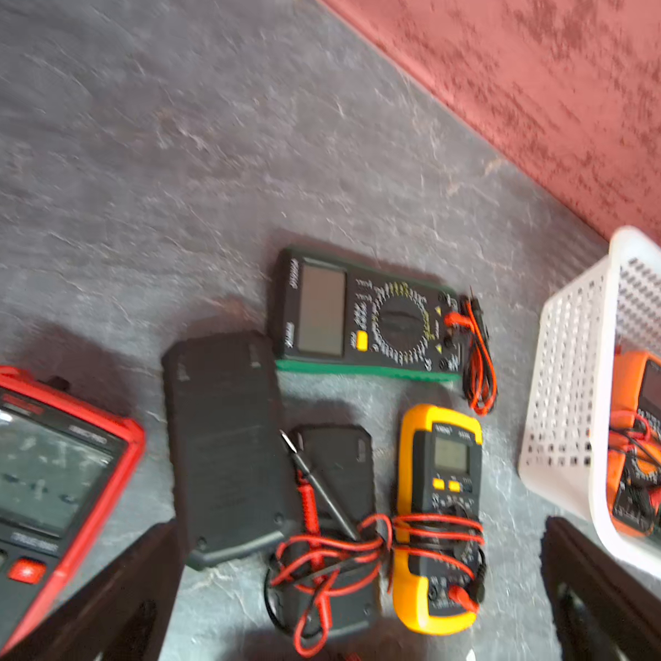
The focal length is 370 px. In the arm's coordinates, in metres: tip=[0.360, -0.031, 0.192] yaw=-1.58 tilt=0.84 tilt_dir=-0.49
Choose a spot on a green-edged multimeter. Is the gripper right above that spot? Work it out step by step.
Green-edged multimeter: pixel (353, 320)
Spot straight below the gripper: (253, 480)
Gap right in the image ≈ 0.073 m
Gap up in the image ≈ 0.101 m
Image right, in the arm's axes = (cos(yaw), sin(yaw)) = (cos(-1.58), sin(-1.58)) = (-0.009, -1.000)
Image up, in the arm's axes = (-sin(yaw), cos(yaw)) = (1.000, -0.009)
Move = gap right × image right + gap up × image up = 0.073 × (-0.009, -1.000) + 0.101 × (1.000, -0.009) = (0.100, -0.074) m
Goal = tip + move = (0.360, -0.031) + (0.100, -0.074) = (0.460, -0.105) m
Length of the move = √(0.100² + (-0.074)²) = 0.124 m
Lined up (within 0.02 m)? 0.124 ≥ 0.02, so no
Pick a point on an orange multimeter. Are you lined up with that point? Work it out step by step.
Orange multimeter: pixel (647, 384)
Spot straight below the gripper: (253, 480)
Gap right in the image ≈ 0.406 m
Gap up in the image ≈ 0.069 m
Image right, in the arm's axes = (cos(yaw), sin(yaw)) = (cos(-1.58), sin(-1.58)) = (-0.009, -1.000)
Image up, in the arm's axes = (-sin(yaw), cos(yaw)) = (1.000, -0.009)
Move = gap right × image right + gap up × image up = 0.406 × (-0.009, -1.000) + 0.069 × (1.000, -0.009) = (0.065, -0.407) m
Goal = tip + move = (0.360, -0.031) + (0.065, -0.407) = (0.425, -0.438) m
Length of the move = √(0.065² + (-0.407)²) = 0.412 m
Lined up (within 0.02 m)? 0.412 ≥ 0.02, so no
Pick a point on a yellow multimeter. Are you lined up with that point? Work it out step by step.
Yellow multimeter: pixel (438, 554)
Spot straight below the gripper: (253, 480)
Gap right in the image ≈ 0.128 m
Gap up in the image ≈ -0.052 m
Image right, in the arm's axes = (cos(yaw), sin(yaw)) = (cos(-1.58), sin(-1.58)) = (-0.009, -1.000)
Image up, in the arm's axes = (-sin(yaw), cos(yaw)) = (1.000, -0.009)
Move = gap right × image right + gap up × image up = 0.128 × (-0.009, -1.000) + (-0.052) × (1.000, -0.009) = (-0.053, -0.128) m
Goal = tip + move = (0.360, -0.031) + (-0.053, -0.128) = (0.307, -0.159) m
Length of the move = √((-0.053)² + (-0.128)²) = 0.139 m
Lined up (within 0.02 m)? 0.139 ≥ 0.02, so no
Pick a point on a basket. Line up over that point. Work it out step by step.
Basket: pixel (636, 301)
Spot straight below the gripper: (253, 480)
Gap right in the image ≈ 0.387 m
Gap up in the image ≈ 0.149 m
Image right, in the arm's axes = (cos(yaw), sin(yaw)) = (cos(-1.58), sin(-1.58)) = (-0.009, -1.000)
Image up, in the arm's axes = (-sin(yaw), cos(yaw)) = (1.000, -0.009)
Move = gap right × image right + gap up × image up = 0.387 × (-0.009, -1.000) + 0.149 × (1.000, -0.009) = (0.146, -0.388) m
Goal = tip + move = (0.360, -0.031) + (0.146, -0.388) = (0.506, -0.419) m
Length of the move = √(0.146² + (-0.388)²) = 0.415 m
Lined up before the move (within 0.02 m)? 0.415 ≥ 0.02, so no
